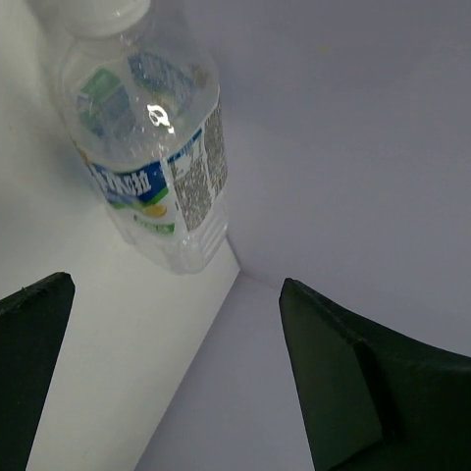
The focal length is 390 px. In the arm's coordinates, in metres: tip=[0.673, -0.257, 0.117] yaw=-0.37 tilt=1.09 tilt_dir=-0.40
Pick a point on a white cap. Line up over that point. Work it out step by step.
White cap: at (95, 19)
Where the gripper would land: (16, 207)
Offset right in the picture ~ 0.044 m
Offset up in the picture ~ 0.070 m
Picture right, in the arm's axes = (cos(yaw), sin(yaw)) = (cos(-0.37), sin(-0.37)) = (0.932, -0.362)
Picture up, in the arm's axes = (-sin(yaw), cos(yaw)) = (0.362, 0.932)
Move = offset right * picture right + offset up * picture up = 0.044 * (0.932, -0.362) + 0.070 * (0.362, 0.932) = (0.066, 0.049) m
New position = tip + move = (0.673, -0.257) + (0.066, 0.049) = (0.739, -0.208) m
Distance to move = sqrt(0.066**2 + 0.049**2) = 0.082 m
Lined up before moving (within 0.02 m)? 0.082 >= 0.02, so no
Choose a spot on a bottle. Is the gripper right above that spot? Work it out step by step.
Bottle: at (138, 87)
Where the gripper would land: (16, 207)
Offset right in the picture ~ 0.045 m
Offset up in the picture ~ 0.047 m
Picture right, in the arm's axes = (cos(yaw), sin(yaw)) = (cos(-0.37), sin(-0.37)) = (0.932, -0.362)
Picture up, in the arm's axes = (-sin(yaw), cos(yaw)) = (0.362, 0.932)
Move = offset right * picture right + offset up * picture up = 0.045 * (0.932, -0.362) + 0.047 * (0.362, 0.932) = (0.059, 0.028) m
New position = tip + move = (0.673, -0.257) + (0.059, 0.028) = (0.732, -0.229) m
Distance to move = sqrt(0.059**2 + 0.028**2) = 0.065 m
Lined up (within 0.02 m)? 0.065 >= 0.02, so no
